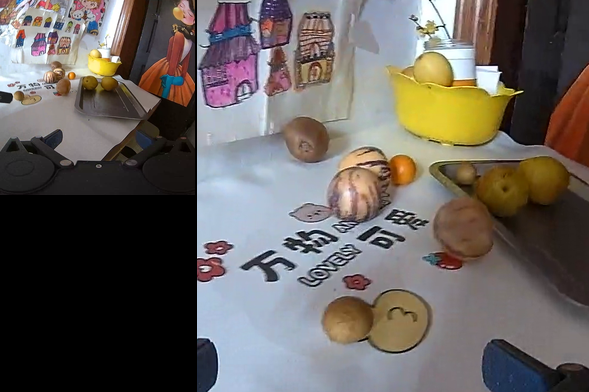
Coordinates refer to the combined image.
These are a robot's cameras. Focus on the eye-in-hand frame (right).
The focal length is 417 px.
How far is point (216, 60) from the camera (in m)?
0.372
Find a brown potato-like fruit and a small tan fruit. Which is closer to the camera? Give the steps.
Brown potato-like fruit: pixel (462, 226), depth ≈ 29.6 cm
Small tan fruit: pixel (347, 319), depth ≈ 21.7 cm
Comparison: 21.7 < 29.6
Closer: small tan fruit
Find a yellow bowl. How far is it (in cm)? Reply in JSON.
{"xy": [450, 112], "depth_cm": 55.8}
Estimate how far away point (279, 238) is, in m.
0.324
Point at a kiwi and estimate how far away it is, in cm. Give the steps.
Pixel: (305, 140)
Edges: (297, 117), (317, 162)
Apparent span = sqrt((317 - 297)^2 + (162 - 117)^2) = 49 px
Actual span ≈ 5.9 cm
Distance from the camera = focal length * actual span / apparent span = 417 * 5.9 / 49 = 50.2 cm
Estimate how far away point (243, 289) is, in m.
0.262
